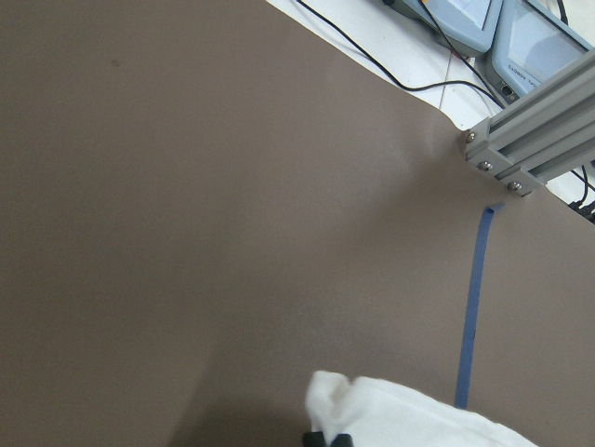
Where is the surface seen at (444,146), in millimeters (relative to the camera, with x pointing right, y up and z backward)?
(118, 64, -347)

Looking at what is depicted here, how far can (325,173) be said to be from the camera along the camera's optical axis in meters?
0.288

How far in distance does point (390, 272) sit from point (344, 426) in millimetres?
113

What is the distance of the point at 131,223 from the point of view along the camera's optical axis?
0.222 metres

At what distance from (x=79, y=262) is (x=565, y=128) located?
310 millimetres

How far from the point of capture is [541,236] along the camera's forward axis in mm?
361

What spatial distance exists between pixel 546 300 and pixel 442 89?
31.6 centimetres

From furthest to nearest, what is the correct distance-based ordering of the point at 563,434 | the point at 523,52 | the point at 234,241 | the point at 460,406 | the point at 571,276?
the point at 523,52, the point at 571,276, the point at 563,434, the point at 460,406, the point at 234,241

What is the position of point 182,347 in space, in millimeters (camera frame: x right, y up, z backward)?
(-56, -59, -212)

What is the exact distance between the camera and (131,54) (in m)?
0.256

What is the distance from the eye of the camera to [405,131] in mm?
335

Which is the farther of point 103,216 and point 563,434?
point 563,434

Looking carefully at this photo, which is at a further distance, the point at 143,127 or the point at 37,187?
the point at 143,127

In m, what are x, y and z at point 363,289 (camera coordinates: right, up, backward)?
(0.041, -0.039, -0.269)

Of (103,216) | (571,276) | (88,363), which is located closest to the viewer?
(88,363)

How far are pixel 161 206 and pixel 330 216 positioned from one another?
104mm

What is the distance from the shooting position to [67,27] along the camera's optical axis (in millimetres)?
244

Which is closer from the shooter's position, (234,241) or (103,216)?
(103,216)

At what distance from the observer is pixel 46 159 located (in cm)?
21.5

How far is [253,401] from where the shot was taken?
0.711 ft

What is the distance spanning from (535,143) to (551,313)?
0.432 ft

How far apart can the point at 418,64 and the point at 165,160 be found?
1.374 ft

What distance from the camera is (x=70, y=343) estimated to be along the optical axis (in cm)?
19.3
